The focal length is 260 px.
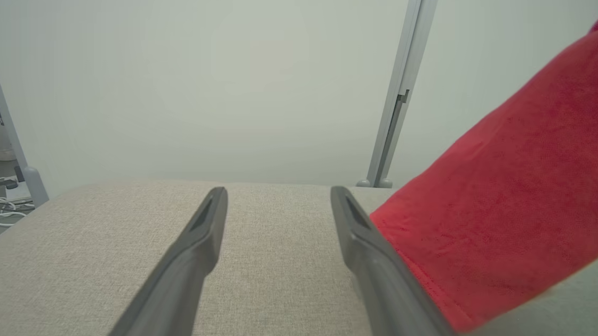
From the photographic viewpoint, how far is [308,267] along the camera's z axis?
0.886 ft

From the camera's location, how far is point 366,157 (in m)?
0.766

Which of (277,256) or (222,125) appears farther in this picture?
(222,125)

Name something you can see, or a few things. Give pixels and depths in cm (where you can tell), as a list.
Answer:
- upright post [399,95]: 70.9 cm
- garment [519,196]

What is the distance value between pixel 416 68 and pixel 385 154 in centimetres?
24.0

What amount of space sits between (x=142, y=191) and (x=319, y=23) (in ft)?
1.691

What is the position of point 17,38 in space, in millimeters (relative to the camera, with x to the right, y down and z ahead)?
(-633, -297, 530)

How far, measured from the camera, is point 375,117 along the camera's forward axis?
71.7cm

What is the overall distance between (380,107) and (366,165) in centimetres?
17.1

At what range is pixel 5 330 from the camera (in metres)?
0.178

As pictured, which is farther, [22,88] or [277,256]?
[22,88]

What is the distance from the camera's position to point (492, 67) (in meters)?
0.693

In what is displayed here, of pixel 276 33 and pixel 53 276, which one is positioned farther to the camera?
pixel 276 33

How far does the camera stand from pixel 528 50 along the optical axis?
684 millimetres

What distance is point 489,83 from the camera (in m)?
0.712

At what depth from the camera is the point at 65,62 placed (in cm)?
56.8

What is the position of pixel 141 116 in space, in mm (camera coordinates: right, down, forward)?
(-401, -132, 643)

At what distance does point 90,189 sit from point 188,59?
363 mm
